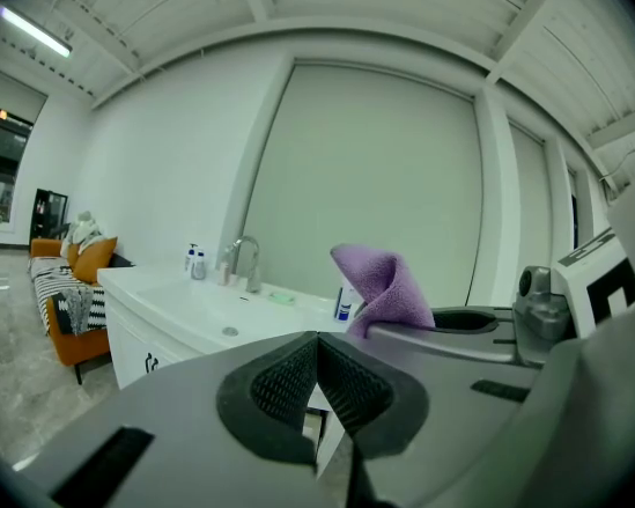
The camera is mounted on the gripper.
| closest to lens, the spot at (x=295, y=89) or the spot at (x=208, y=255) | spot at (x=208, y=255) |
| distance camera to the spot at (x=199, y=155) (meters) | 0.880 |
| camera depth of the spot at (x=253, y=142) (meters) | 0.919 |
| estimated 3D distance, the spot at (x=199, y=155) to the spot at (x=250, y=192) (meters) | 0.418 |
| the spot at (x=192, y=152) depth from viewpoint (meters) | 0.886 |
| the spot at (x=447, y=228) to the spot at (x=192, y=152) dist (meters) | 1.700 |
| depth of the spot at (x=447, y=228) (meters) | 0.944 |
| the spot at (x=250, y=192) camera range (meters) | 1.024 |
